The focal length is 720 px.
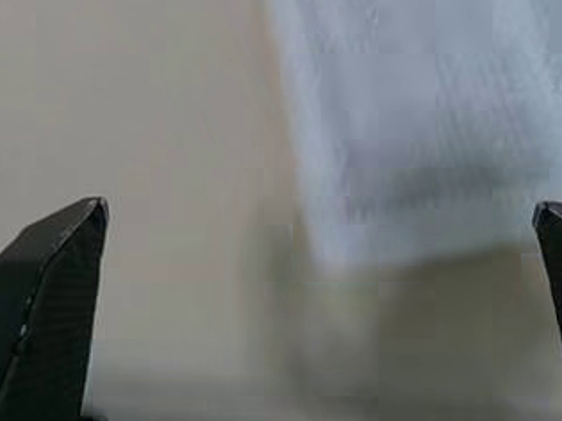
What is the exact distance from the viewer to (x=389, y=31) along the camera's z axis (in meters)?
0.278

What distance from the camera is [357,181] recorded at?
269mm

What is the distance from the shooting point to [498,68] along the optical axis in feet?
0.876

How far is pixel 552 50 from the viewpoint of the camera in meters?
0.264

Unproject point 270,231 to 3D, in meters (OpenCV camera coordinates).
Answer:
(-0.004, 0.008, 0.289)

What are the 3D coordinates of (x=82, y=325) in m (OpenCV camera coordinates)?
(-0.026, 0.015, 0.098)

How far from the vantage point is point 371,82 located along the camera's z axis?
276 millimetres

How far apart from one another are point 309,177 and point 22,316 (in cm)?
20.0

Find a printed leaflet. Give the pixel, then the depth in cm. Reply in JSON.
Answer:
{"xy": [550, 15], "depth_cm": 26.6}

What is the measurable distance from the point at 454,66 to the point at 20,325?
225mm

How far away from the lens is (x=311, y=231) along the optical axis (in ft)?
0.939

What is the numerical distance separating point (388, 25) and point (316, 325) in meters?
0.120

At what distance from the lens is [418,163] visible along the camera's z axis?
0.875 feet

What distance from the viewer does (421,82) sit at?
0.272 meters
